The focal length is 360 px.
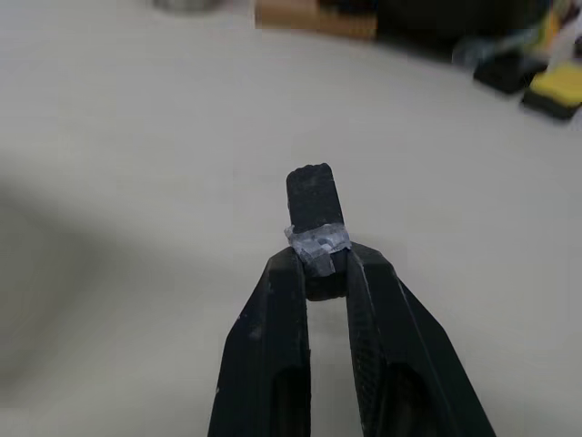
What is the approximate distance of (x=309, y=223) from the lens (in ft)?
0.33

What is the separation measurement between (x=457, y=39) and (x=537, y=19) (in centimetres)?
7.4

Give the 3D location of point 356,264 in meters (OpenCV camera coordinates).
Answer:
(0.016, 0.010, 0.082)

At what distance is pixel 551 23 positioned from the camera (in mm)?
340

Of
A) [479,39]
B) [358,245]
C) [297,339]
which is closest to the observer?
[297,339]

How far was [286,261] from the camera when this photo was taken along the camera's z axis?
0.274 ft

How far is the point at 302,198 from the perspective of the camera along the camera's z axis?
10.7 centimetres

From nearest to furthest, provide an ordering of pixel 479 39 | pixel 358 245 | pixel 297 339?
pixel 297 339
pixel 358 245
pixel 479 39

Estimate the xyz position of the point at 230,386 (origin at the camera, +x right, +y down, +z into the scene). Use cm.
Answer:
(-0.9, 2.8, 6.0)

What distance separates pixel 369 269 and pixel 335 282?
0.02 metres

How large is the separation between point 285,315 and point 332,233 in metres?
0.04

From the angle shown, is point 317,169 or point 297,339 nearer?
point 297,339

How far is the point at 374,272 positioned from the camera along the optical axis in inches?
3.02

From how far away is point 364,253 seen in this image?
3.40 inches

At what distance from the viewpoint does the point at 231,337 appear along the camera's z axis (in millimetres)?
67

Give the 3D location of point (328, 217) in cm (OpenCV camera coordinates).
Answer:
(1.2, -0.1, 10.2)

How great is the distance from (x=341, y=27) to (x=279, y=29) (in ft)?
0.21

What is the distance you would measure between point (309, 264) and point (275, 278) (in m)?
0.02

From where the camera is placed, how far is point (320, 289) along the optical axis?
9.4cm

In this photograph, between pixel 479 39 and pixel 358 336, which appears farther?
pixel 479 39

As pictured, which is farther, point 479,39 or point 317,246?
point 479,39

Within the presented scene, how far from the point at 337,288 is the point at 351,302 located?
1.2 cm

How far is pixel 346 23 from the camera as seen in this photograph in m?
0.35
